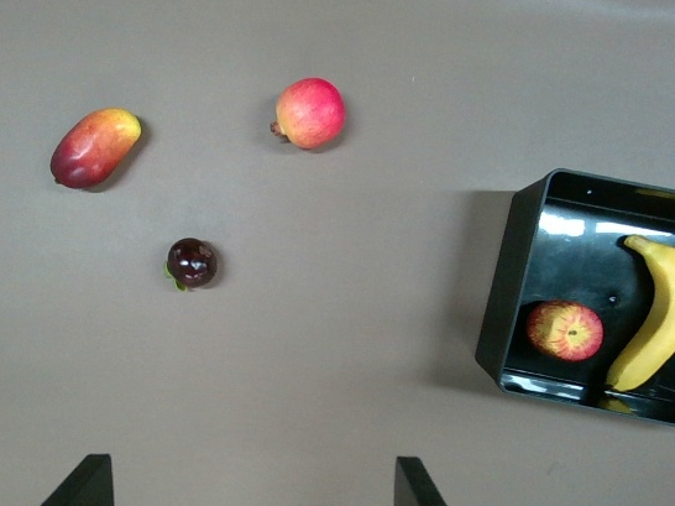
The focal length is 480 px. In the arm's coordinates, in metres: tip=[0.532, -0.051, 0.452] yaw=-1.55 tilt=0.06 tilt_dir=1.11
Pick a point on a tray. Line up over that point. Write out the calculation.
Tray: pixel (508, 333)
Spot straight below the gripper: (293, 325)
Gap right in the picture ≈ 0.234 m
Gap up in the picture ≈ -0.001 m
Picture right, in the arm's axes = (cos(yaw), sin(yaw)) = (cos(-1.55), sin(-1.55)) = (0.021, -1.000)
Picture up, in the arm's axes = (-sin(yaw), cos(yaw)) = (1.000, 0.021)
Move = gap right × picture right + gap up × picture up = 0.234 × (0.021, -1.000) + (-0.001) × (1.000, 0.021) = (0.004, -0.234) m
Target = tip + move = (0.532, -0.051) + (0.004, -0.234) = (0.536, -0.285) m
Length of the move = √(0.004² + (-0.234)²) = 0.234 m
Lined up before the move (within 0.02 m)? 0.234 ≥ 0.02, so no
